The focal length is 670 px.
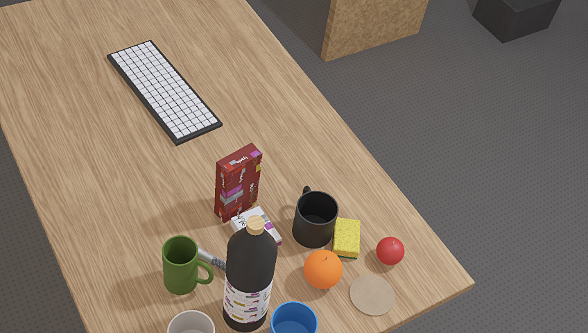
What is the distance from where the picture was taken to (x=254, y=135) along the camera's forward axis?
64.95 inches

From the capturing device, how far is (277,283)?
1.39 m

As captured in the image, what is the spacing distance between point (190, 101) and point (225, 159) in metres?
0.37

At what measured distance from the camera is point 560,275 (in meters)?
2.58

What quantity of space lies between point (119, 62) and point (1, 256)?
1.03 m

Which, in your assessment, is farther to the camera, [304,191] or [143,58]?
[143,58]

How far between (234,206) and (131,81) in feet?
1.58

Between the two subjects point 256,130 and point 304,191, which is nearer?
point 304,191

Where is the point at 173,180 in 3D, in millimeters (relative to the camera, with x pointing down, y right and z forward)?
(32, -275, 1532)

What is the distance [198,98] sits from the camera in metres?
1.69

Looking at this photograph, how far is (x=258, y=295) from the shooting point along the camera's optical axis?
3.966 feet

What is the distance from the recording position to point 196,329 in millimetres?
1302

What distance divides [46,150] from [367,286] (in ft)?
2.59

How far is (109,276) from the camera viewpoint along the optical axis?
1359mm

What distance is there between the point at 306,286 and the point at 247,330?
0.527ft

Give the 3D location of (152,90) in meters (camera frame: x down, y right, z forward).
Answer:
(-0.190, -0.354, 1.688)

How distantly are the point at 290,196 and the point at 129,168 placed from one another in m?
0.37

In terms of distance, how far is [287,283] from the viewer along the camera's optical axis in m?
1.40

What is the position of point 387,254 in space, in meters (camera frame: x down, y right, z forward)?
(0.186, 0.196, 1.415)

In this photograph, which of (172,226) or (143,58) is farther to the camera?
(143,58)

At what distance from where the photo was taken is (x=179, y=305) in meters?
1.33
